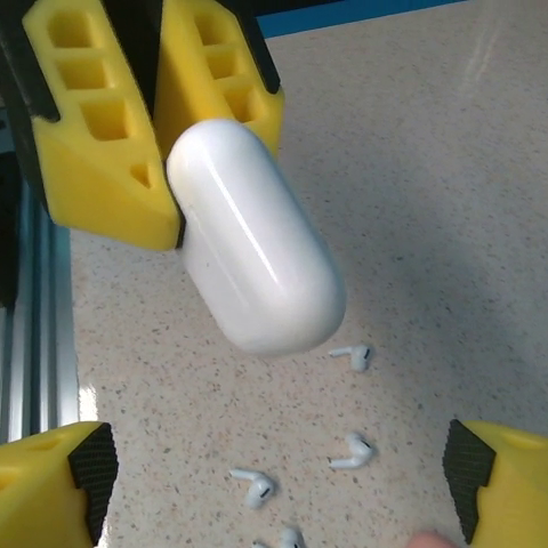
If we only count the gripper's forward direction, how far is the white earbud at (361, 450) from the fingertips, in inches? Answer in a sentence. The approach depth from the fingertips to the white earbud at (361, 450) is about 6.3 in.
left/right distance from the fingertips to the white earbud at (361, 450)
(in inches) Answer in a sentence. The lateral offset of the white earbud at (361, 450) from the gripper fingertips is 2.3 in to the right.
